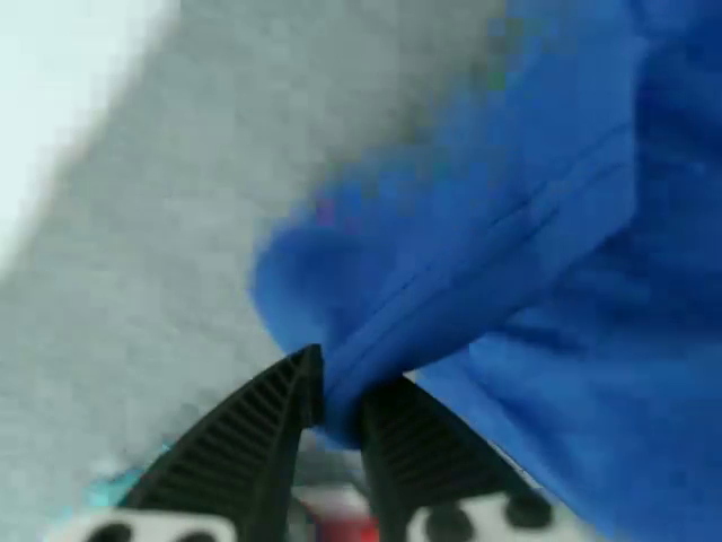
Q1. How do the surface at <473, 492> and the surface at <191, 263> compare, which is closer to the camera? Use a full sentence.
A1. Weighing the surface at <473, 492> against the surface at <191, 263> for camera distance, the nearer is the surface at <473, 492>.

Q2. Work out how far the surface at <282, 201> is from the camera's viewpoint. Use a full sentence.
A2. Along the camera's viewing axis, the surface at <282, 201> is 27.2 cm out.

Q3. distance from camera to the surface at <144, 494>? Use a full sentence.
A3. The z-distance from the camera to the surface at <144, 494> is 8.0 cm.

